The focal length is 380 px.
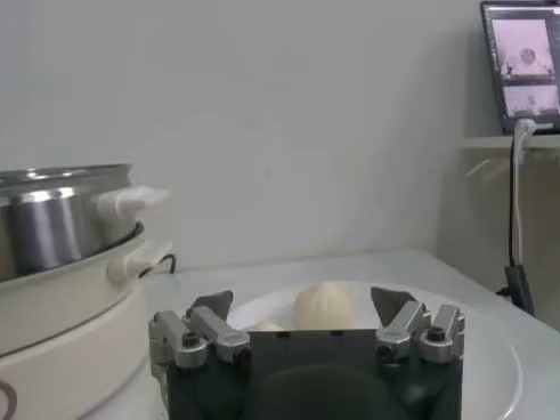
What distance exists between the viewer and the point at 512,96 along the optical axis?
0.66 metres

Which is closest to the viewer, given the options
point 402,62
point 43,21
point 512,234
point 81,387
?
point 81,387

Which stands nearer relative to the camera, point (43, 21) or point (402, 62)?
point (43, 21)

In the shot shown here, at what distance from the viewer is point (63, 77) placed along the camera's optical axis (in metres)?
0.64

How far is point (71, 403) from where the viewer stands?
0.32 metres

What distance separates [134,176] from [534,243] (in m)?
0.78

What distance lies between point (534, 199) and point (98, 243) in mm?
726

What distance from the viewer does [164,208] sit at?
706 millimetres

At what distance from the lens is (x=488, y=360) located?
1.171ft

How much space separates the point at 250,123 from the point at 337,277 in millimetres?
318

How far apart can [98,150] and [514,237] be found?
2.274ft

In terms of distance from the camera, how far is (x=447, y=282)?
0.59 m

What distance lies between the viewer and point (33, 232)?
0.966 ft

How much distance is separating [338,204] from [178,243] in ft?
1.04

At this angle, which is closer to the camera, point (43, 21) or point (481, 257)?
point (43, 21)

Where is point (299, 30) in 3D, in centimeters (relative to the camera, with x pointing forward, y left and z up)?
(67.9, -3.5, 32.3)

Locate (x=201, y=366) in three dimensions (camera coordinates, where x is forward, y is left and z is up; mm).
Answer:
(149, 31, -62)

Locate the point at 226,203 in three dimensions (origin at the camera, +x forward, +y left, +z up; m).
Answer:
(0.717, 0.101, 0.012)

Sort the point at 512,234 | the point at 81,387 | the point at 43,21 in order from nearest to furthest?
the point at 81,387 < the point at 512,234 < the point at 43,21

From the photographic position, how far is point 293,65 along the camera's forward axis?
0.69 metres

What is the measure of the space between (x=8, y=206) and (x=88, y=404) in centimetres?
18.7

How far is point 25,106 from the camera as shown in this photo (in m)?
0.64

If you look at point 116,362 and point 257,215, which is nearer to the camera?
point 116,362
